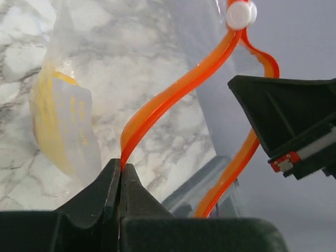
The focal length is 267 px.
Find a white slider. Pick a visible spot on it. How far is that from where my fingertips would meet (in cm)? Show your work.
Where the fingertips would meet: at (120, 169), depth ≈ 14.9 cm
White slider: at (241, 14), depth ≈ 14.6 cm
Ahead = object depth - fingertip depth = 14.6 - 14.9 = -0.3 cm
Right of the fingertips ≈ 6.7 cm
Down from the fingertips ≈ -8.6 cm
Total distance = √(ahead² + right² + down²) = √((-0.3)² + 6.7² + (-8.6)²) = 10.9 cm
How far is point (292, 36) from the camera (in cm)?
51.1
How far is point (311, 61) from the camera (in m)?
0.505
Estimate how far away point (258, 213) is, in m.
0.714
